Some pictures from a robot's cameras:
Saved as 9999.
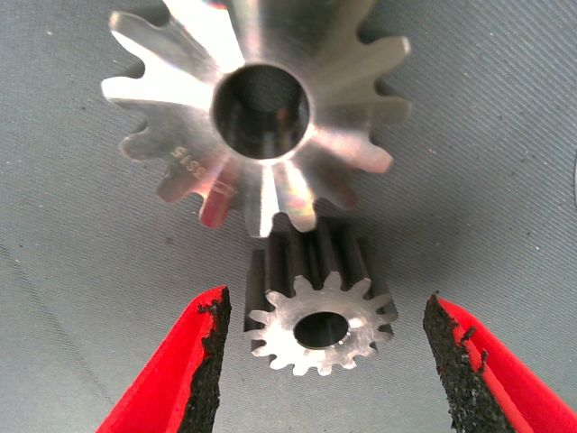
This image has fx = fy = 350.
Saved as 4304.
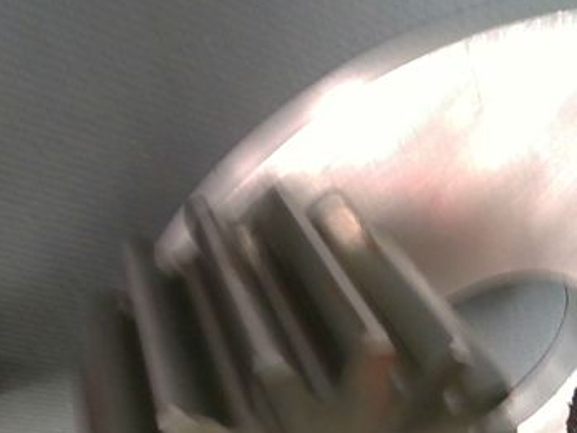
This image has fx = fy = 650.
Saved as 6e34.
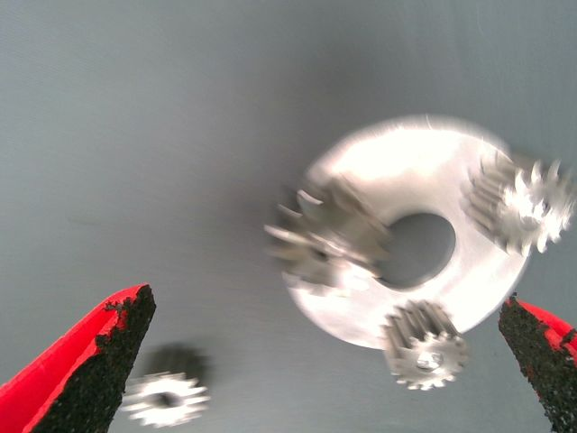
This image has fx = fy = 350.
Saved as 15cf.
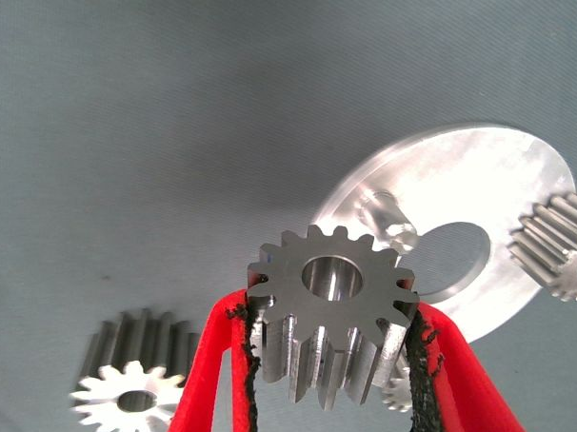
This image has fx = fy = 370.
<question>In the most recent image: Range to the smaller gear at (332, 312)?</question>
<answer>Depth: 81 mm.</answer>
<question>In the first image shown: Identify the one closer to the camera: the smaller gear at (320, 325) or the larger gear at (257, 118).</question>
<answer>The closer one is the larger gear.</answer>
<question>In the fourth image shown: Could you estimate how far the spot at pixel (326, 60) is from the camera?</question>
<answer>The camera is 129 mm from the spot at pixel (326, 60).</answer>
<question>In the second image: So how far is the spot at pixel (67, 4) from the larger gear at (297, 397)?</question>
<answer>I'd say 48 mm.</answer>
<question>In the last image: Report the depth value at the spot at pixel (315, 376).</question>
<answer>It's roughly 87 mm from the lens.</answer>
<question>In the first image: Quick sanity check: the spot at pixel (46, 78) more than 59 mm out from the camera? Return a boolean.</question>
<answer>True</answer>
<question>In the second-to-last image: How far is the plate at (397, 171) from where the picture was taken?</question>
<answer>It's roughly 172 mm from the lens.</answer>
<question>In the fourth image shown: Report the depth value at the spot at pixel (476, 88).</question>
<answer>Estimated at 144 mm.</answer>
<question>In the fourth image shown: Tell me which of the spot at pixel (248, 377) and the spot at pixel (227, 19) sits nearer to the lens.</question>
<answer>The spot at pixel (248, 377), I think.</answer>
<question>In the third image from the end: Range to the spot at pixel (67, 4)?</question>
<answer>70 mm or so.</answer>
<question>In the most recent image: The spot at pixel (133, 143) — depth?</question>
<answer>Its depth is about 130 mm.</answer>
